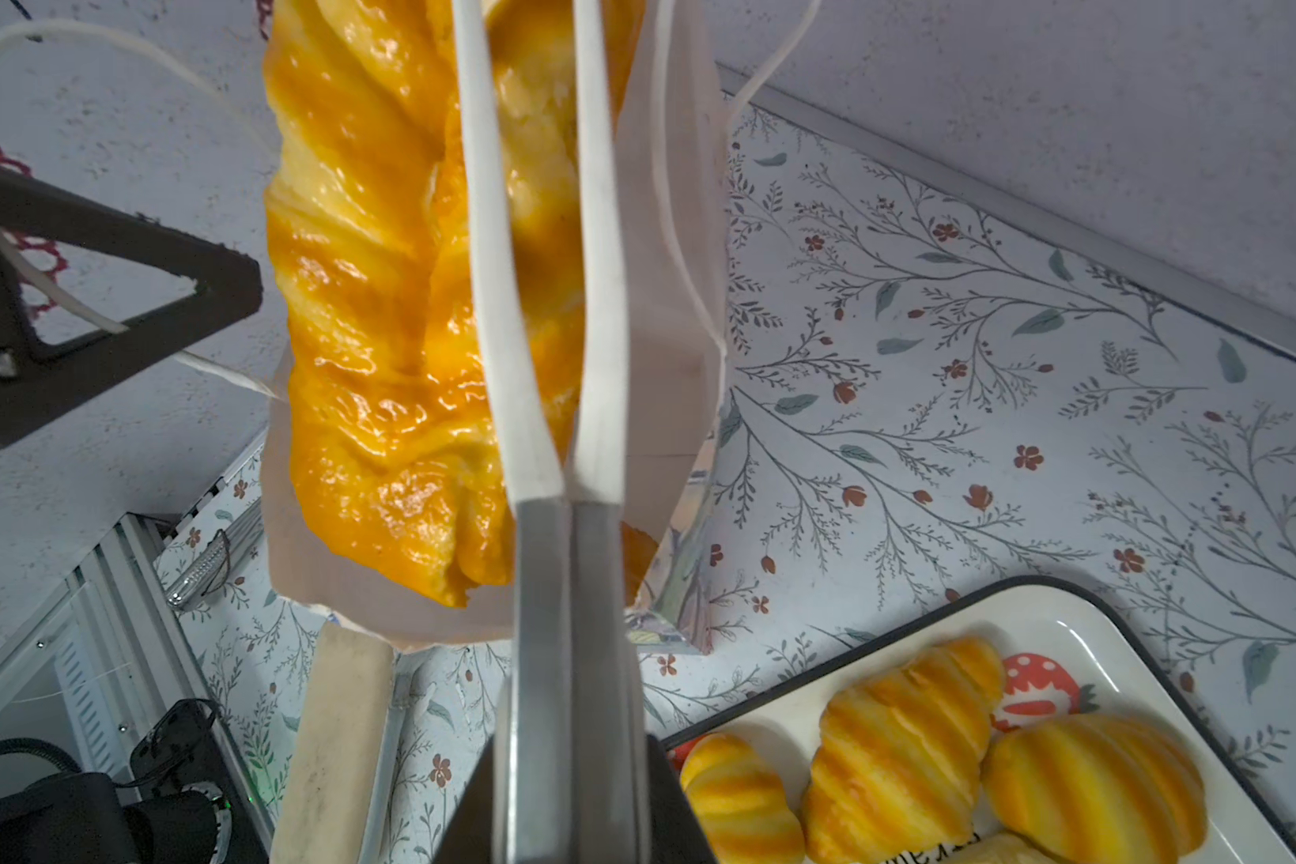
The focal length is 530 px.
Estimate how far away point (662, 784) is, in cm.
7.9
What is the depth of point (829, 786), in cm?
30.0
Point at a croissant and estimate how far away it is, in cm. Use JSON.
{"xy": [1094, 785], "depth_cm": 25.9}
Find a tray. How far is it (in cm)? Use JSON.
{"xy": [1078, 663], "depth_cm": 30.7}
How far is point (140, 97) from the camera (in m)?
0.381
